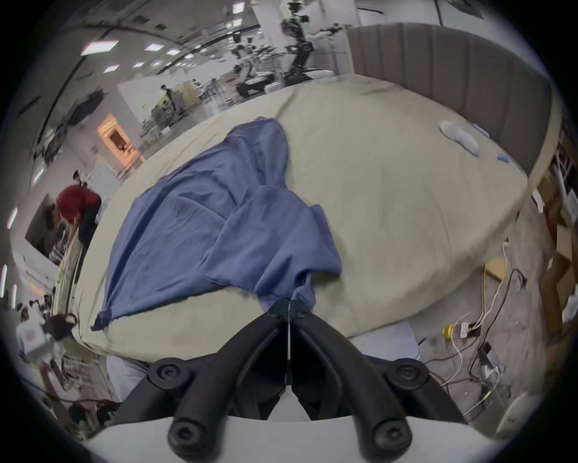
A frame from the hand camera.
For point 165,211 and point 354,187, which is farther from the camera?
point 165,211
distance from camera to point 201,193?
34.0 centimeters
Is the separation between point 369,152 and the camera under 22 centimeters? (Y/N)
N
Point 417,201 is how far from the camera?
19.9 centimeters
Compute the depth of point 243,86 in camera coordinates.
272.9 centimeters
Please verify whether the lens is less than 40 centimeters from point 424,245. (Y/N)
Y
